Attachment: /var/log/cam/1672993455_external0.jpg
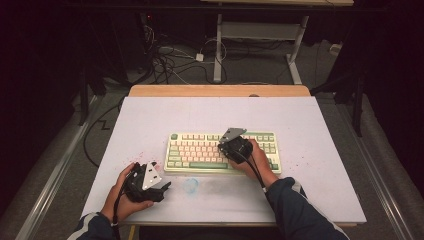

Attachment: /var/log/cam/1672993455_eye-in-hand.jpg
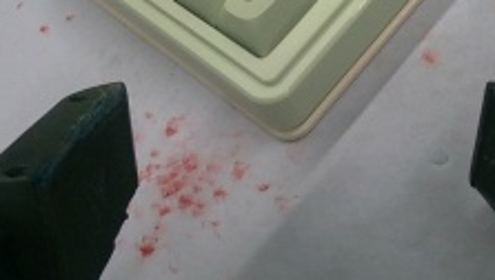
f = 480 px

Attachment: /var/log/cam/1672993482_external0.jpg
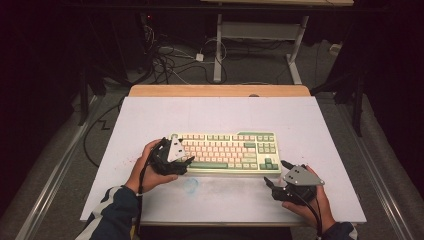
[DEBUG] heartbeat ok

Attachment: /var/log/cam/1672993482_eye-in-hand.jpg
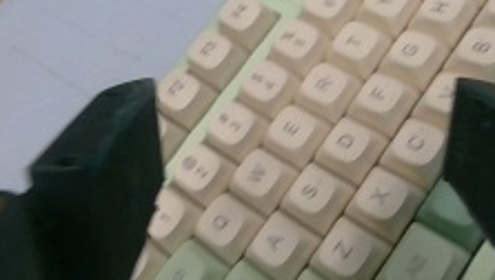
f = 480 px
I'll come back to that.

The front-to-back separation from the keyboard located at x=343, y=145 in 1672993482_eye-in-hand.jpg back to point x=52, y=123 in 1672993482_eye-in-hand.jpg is 4.4 inches.
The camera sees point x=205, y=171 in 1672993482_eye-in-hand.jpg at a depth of 6.3 inches.
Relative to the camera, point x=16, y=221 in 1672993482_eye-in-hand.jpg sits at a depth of 2.9 inches.
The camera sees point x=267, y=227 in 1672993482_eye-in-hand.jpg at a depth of 5.7 inches.
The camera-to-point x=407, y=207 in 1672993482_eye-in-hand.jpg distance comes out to 5.2 inches.
